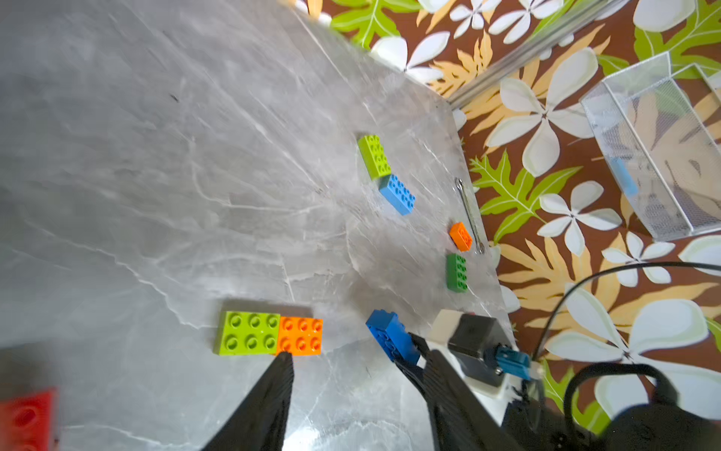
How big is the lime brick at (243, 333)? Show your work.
Physical size ≈ 5.0 cm
Edge pixels: (218, 332), (278, 335)
Size in the image = √((278 − 218)² + (335 − 332)²) = 60 px
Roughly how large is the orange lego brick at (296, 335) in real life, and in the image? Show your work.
Physical size ≈ 4.4 cm
Edge pixels: (279, 335), (322, 337)
Size in the image = √((322 − 279)² + (337 − 335)²) = 43 px
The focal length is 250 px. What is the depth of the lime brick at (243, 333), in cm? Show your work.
Depth = focal length × physical size / size in the image = 250 × 5.0 / 60 = 20.8 cm
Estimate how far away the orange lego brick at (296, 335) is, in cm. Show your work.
Depth = focal length × physical size / size in the image = 250 × 4.4 / 43 = 25.6 cm
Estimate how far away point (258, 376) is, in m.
0.23
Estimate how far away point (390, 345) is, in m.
0.28
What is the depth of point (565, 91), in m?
0.58
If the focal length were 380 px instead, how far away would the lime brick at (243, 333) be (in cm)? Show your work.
Depth = focal length × physical size / size in the image = 380 × 5.0 / 60 = 31.7 cm
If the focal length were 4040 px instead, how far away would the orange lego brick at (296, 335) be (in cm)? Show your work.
Depth = focal length × physical size / size in the image = 4040 × 4.4 / 43 = 413.4 cm
